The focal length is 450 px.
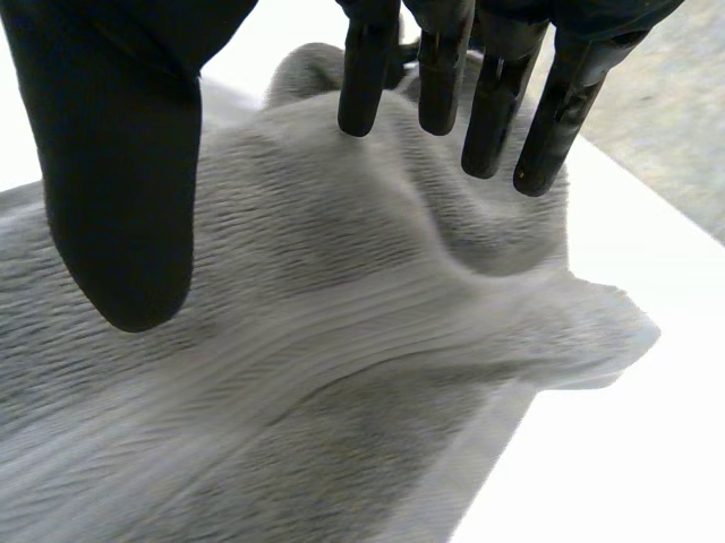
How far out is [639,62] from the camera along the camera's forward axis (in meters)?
0.69

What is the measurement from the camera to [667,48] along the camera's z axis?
66.4 cm

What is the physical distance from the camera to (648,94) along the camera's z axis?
0.69 m

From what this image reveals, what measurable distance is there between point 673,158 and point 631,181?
71 millimetres

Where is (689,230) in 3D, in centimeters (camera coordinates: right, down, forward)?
(45.0, -5.1, 60.2)

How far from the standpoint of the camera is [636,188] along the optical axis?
654 millimetres

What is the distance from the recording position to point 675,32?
65.4 cm

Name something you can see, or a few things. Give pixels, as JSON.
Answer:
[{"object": "towel", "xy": [339, 372]}]

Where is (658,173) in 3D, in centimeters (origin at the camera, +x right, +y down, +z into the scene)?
(46.3, -14.6, 68.2)

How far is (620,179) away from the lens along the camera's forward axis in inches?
25.84

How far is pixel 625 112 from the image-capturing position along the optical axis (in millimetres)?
716

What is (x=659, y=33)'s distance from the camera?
26.39 inches
